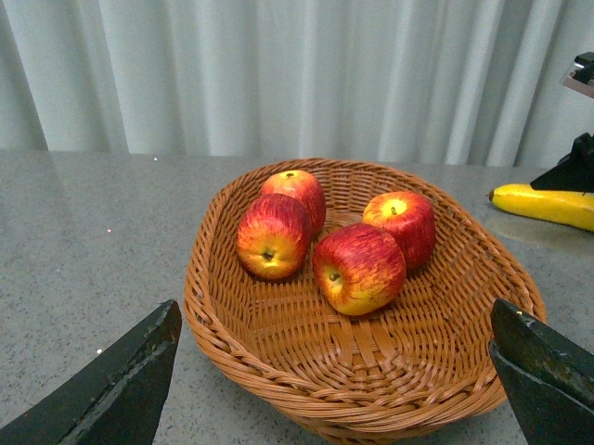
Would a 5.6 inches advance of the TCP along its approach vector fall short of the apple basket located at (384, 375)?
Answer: no
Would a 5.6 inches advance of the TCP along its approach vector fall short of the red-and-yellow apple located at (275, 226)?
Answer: yes
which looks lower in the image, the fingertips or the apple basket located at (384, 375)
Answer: the apple basket located at (384, 375)
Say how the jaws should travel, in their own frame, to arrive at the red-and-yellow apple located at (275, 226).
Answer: left 1.0 inches, down 3.1 inches, forward 7.2 inches
